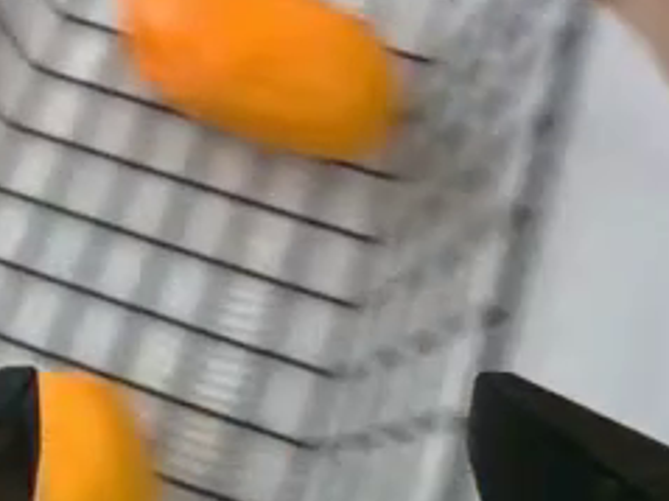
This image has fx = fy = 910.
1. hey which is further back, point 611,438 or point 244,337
point 244,337
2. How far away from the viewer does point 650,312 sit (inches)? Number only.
14.8
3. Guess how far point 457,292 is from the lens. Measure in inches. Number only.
14.6
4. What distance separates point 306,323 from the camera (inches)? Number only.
14.1
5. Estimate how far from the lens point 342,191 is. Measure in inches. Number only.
15.0
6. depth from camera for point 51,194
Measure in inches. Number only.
14.3
